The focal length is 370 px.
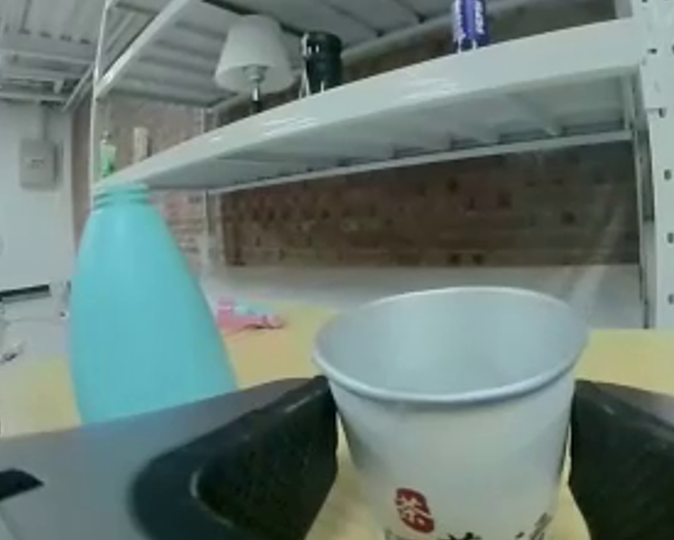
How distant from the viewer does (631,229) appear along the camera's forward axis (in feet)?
2.380

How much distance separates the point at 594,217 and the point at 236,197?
1.649 metres

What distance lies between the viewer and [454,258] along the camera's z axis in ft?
3.659

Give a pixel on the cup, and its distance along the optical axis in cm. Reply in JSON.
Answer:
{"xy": [449, 492], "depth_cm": 7.7}

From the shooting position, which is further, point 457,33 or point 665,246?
point 457,33

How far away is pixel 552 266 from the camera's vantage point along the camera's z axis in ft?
2.909

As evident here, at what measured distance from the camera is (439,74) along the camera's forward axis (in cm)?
37.2

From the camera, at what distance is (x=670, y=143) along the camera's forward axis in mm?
224

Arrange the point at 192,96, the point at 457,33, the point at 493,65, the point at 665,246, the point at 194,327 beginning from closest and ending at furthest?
the point at 194,327
the point at 665,246
the point at 493,65
the point at 457,33
the point at 192,96

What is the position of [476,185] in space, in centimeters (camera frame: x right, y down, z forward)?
(40.4, -24.5, 101.5)

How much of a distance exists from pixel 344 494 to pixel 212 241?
1.896m

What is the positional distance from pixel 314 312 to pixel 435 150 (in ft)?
2.431

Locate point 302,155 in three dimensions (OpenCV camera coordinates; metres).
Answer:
(-0.090, -0.269, 0.885)

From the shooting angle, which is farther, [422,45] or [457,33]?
[422,45]

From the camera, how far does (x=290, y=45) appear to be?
1097 millimetres

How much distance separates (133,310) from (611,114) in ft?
2.463

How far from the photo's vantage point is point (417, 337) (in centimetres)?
11.4

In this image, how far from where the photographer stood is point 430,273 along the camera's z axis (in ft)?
3.568
